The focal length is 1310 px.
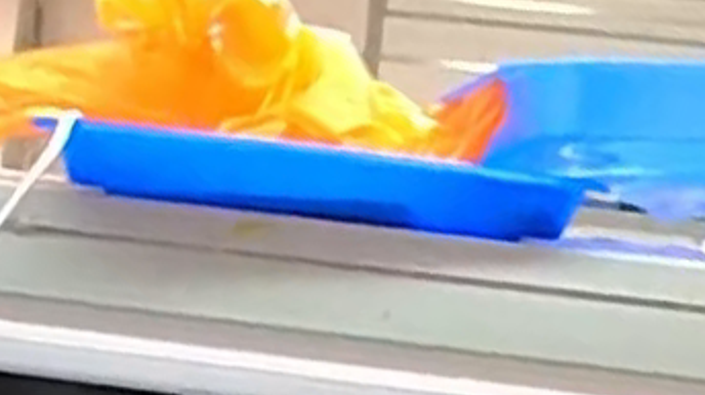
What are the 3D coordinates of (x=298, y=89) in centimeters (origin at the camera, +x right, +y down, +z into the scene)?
(-2.8, -5.6, 68.4)

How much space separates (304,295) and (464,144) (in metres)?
0.104

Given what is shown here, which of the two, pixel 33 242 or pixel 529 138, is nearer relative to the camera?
pixel 33 242

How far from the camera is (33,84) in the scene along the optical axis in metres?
0.631

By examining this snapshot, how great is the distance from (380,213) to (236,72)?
0.511ft

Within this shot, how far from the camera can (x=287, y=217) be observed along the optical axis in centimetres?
58.9

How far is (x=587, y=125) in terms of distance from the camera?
63.9 centimetres

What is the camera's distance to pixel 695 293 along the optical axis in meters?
0.599

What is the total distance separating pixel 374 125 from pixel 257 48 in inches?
3.43

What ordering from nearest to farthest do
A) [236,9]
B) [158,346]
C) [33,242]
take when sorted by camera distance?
[33,242] < [158,346] < [236,9]

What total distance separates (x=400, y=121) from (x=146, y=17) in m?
0.161

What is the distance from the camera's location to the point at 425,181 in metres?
0.557

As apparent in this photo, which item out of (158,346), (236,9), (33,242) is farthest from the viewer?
(236,9)

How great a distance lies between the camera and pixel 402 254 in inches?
23.97

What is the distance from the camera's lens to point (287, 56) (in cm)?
68.4

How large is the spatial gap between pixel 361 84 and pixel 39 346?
0.204m

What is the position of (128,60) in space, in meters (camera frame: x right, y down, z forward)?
(-0.113, -0.069, 0.656)

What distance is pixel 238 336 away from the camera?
2.046 feet

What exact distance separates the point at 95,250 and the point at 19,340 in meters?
0.063

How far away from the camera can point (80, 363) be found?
0.612m

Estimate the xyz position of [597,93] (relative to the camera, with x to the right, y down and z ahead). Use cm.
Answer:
(11.7, -5.0, 63.6)

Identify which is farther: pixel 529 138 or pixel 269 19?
pixel 269 19
